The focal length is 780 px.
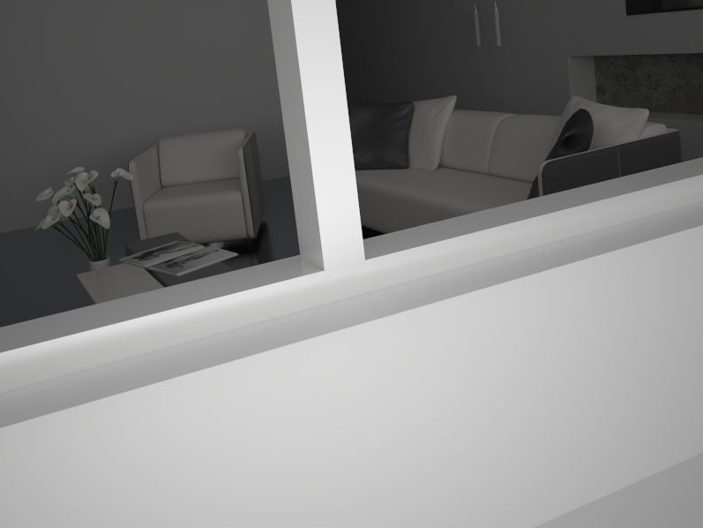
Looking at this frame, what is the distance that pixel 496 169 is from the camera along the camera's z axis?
457 cm

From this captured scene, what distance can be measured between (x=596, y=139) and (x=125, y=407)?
113 inches

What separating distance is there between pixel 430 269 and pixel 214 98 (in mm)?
5816

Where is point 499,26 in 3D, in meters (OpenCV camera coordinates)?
(1.30, -2.07, 6.66)

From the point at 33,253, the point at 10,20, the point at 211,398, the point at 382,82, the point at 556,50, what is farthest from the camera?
the point at 382,82

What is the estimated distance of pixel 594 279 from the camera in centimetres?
208

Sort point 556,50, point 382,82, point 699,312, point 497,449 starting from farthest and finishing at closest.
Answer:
point 382,82 > point 556,50 > point 699,312 > point 497,449

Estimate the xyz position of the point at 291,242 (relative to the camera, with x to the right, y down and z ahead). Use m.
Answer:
(-0.39, -0.14, 5.10)

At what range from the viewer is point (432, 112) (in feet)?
16.5

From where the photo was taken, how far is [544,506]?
7.11 feet

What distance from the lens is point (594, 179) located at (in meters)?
3.54

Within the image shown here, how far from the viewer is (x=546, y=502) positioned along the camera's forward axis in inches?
85.3

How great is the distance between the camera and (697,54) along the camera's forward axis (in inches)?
222

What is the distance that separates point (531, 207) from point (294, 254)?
3289 mm

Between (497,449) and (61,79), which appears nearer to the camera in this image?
(497,449)

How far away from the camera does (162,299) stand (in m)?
1.31

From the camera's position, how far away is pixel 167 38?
260 inches

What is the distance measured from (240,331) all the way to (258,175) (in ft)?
14.2

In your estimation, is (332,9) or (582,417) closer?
(332,9)

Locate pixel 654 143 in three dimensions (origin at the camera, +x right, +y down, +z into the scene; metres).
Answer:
(1.42, -0.57, 3.67)

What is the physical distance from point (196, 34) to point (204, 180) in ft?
6.23

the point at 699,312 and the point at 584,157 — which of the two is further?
the point at 584,157

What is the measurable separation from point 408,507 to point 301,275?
859 millimetres
